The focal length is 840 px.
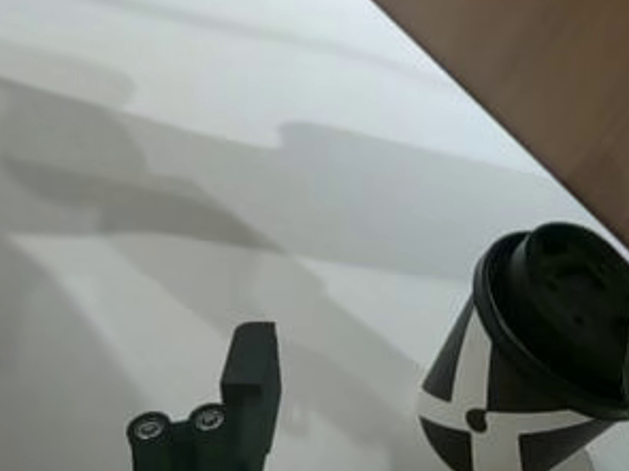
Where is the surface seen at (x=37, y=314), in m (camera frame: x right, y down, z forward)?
(-0.114, 0.032, 0.362)

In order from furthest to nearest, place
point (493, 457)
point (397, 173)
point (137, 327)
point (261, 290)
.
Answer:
1. point (397, 173)
2. point (261, 290)
3. point (137, 327)
4. point (493, 457)

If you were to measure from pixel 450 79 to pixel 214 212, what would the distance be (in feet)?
0.900

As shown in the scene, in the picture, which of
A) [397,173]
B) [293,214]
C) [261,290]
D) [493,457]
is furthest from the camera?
[397,173]

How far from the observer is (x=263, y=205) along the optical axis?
45.7cm

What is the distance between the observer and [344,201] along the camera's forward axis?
485 millimetres

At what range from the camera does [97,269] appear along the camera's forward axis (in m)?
0.388

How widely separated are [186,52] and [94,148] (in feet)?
0.380

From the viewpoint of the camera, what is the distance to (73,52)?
1.590ft

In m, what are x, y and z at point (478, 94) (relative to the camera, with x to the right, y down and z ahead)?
(0.126, -0.108, 0.627)

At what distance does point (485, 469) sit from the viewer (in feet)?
1.157

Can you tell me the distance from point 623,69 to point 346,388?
29.8cm

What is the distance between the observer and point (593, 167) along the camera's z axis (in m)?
0.568

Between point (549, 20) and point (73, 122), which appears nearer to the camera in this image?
point (73, 122)

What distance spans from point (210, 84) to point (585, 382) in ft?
0.994

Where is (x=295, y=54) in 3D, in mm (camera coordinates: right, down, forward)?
(-13, -125, 575)

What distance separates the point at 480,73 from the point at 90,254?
34.7 centimetres

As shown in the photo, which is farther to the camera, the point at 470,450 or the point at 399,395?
the point at 399,395

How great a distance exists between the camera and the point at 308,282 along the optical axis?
0.430 m

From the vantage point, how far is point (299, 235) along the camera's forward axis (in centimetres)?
45.2

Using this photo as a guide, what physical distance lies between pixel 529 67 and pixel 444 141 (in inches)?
3.50

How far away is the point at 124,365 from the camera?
14.19 inches

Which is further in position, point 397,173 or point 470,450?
point 397,173
